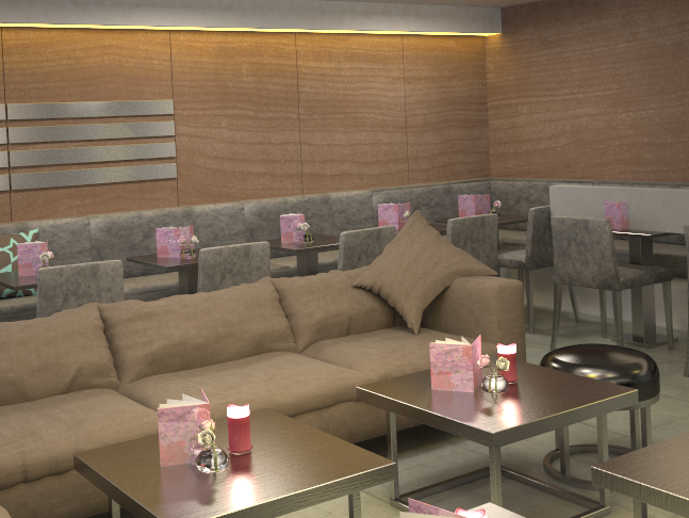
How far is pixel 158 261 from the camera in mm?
4893

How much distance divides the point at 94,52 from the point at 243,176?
1.30m

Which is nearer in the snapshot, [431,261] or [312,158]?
[431,261]

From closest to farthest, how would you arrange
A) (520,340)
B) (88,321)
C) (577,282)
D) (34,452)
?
(34,452) < (88,321) < (520,340) < (577,282)

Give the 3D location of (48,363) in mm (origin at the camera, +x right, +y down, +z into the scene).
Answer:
(-1055, 373, 3366)

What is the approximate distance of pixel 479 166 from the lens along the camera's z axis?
7.55 metres

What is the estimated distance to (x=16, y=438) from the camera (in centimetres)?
296

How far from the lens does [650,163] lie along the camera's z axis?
21.1 ft

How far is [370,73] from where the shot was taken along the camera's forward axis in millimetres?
6824

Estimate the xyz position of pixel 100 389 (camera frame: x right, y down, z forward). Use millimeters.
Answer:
(-894, 475, 3483)

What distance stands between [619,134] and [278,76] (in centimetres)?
239

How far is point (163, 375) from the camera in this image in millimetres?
3612

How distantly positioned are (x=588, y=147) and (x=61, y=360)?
14.9 ft

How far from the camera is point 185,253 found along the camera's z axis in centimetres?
493

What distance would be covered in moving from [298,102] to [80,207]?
1.73m

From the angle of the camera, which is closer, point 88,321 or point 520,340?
point 88,321

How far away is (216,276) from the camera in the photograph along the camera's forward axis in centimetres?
455

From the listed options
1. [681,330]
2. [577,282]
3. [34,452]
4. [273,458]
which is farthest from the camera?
[681,330]

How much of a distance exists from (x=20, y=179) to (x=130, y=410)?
8.76ft

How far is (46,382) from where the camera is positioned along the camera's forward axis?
3.36 m

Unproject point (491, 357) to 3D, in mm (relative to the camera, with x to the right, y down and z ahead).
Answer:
(554, 367, 3674)

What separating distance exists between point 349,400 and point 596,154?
3.85 metres

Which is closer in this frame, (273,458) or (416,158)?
(273,458)
